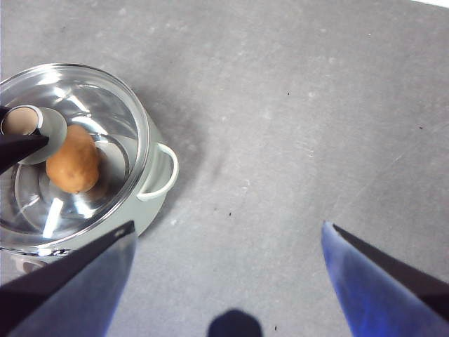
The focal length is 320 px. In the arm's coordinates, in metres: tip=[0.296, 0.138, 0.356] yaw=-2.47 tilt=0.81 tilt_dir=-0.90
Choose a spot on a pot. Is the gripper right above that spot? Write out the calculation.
Pot: pixel (158, 184)
Spot straight below the gripper: (226, 290)
Error right in the image ≈ -0.089 m
Error up in the image ≈ 0.117 m
Image right, in the arm's axes = (cos(yaw), sin(yaw)) = (cos(-2.47), sin(-2.47)) = (-0.783, -0.622)
Image up, in the arm's axes = (-sin(yaw), cos(yaw)) = (0.622, -0.783)
Move = error right × image right + error up × image up = -0.089 × (-0.783, -0.622) + 0.117 × (0.622, -0.783) = (0.142, -0.036) m
New position = tip + move = (0.296, 0.138) + (0.142, -0.036) = (0.438, 0.102) m
Distance to move = √(0.142² + (-0.036)²) = 0.146 m
Lined up (within 0.02 m)? 0.146 ≥ 0.02, so no
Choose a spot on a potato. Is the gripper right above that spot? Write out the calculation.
Potato: pixel (73, 162)
Spot straight below the gripper: (226, 290)
Error right in the image ≈ -0.198 m
Error up in the image ≈ 0.143 m
Image right, in the arm's axes = (cos(yaw), sin(yaw)) = (cos(-2.47), sin(-2.47)) = (-0.783, -0.622)
Image up, in the arm's axes = (-sin(yaw), cos(yaw)) = (0.622, -0.783)
Move = error right × image right + error up × image up = -0.198 × (-0.783, -0.622) + 0.143 × (0.622, -0.783) = (0.244, 0.011) m
New position = tip + move = (0.296, 0.138) + (0.244, 0.011) = (0.540, 0.149) m
Distance to move = √(0.244² + 0.011²) = 0.244 m
Lined up (within 0.02 m)? 0.244 ≥ 0.02, so no
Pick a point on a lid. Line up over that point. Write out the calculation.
Lid: pixel (105, 105)
Spot straight below the gripper: (226, 290)
Error right in the image ≈ -0.171 m
Error up in the image ≈ 0.230 m
Image right, in the arm's axes = (cos(yaw), sin(yaw)) = (cos(-2.47), sin(-2.47)) = (-0.783, -0.622)
Image up, in the arm's axes = (-sin(yaw), cos(yaw)) = (0.622, -0.783)
Move = error right × image right + error up × image up = -0.171 × (-0.783, -0.622) + 0.230 × (0.622, -0.783) = (0.277, -0.074) m
New position = tip + move = (0.296, 0.138) + (0.277, -0.074) = (0.573, 0.064) m
Distance to move = √(0.277² + (-0.074)²) = 0.287 m
Lined up already (within 0.02 m)? 0.287 ≥ 0.02, so no
